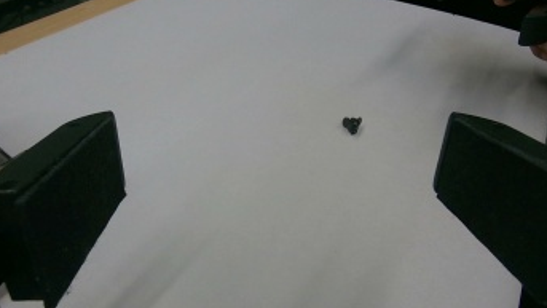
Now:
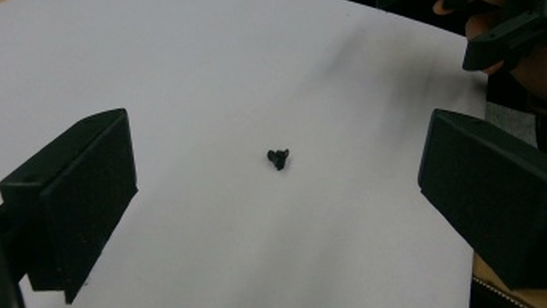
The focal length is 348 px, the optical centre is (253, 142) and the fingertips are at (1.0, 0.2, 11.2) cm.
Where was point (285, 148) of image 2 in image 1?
[358, 116]
